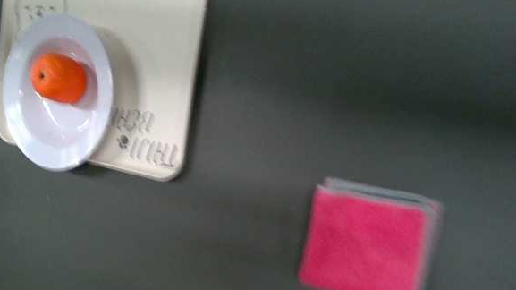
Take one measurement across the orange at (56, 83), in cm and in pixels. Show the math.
Real size ≈ 6.4 cm
Edge pixels: (51, 99), (66, 56)
Size in the image = sqrt((66 - 51)^2 + (99 - 56)^2) = 46 px
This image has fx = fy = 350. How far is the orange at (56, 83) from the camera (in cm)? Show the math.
Depth = focal length * real size / size in the image = 350 * 6.4 / 46 = 48.7 cm
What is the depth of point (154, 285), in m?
0.489
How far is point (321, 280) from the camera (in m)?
0.376
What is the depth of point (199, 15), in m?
0.433
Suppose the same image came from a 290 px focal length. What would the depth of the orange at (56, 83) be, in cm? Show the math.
Depth = focal length * real size / size in the image = 290 * 6.4 / 46 = 40.3 cm
